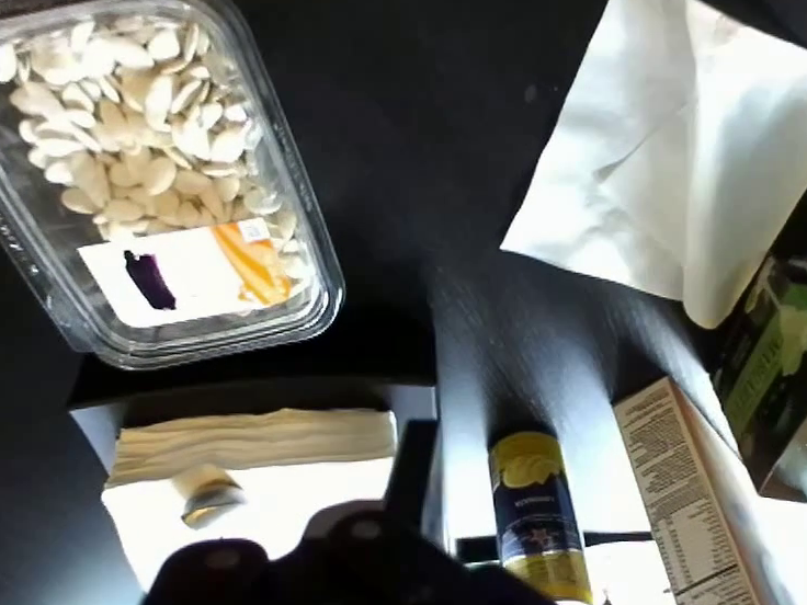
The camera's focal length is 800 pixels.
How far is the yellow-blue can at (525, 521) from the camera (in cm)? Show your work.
Actual span ≈ 5.1 cm
Opposite edges: (497, 527), (574, 512)
Apparent span = √((574 − 497)² + (527 − 512)²) = 78 px
Distance from the camera = focal length × actual span / apparent span = 800 × 5.1 / 78 = 52.3 cm
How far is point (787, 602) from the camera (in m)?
0.462
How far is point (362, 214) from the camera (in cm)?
45.8
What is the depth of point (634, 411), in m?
0.560
